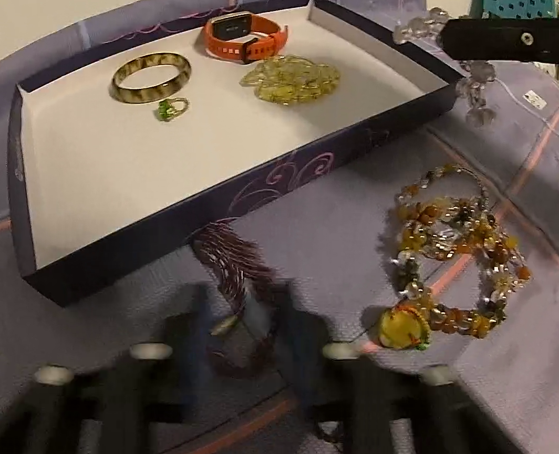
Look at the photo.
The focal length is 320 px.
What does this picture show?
A robot's gripper is over a cloth-covered surface with jewelry on it, next to a shallow dark-edged box holding a few more accessories.

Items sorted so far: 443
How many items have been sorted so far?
So far, 443 items have been sorted.

Is it the case that pixel <156, 93> lies farther from the camera than the dark tray near <268, 179>?
yes

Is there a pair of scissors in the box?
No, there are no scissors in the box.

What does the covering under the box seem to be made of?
Fabric

Please determine how far apart the dark tray near <268, 179> and pixel <265, 42> are. (Unit: mm) No need to be exact.
150 millimetres

distance camera pixel <112, 30>
(Unit: mm) No need to be exact.
239 millimetres

Range to pixel <149, 120>? (Unit: mm) No need to be exact.
186 millimetres

